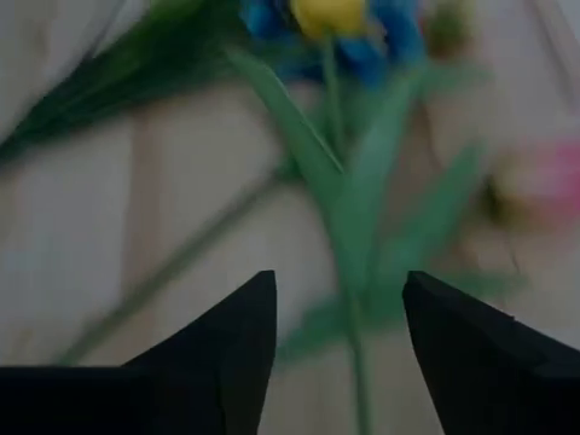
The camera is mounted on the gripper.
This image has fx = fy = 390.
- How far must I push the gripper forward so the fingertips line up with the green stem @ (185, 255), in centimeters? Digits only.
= 4.4
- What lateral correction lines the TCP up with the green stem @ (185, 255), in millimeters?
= left by 59
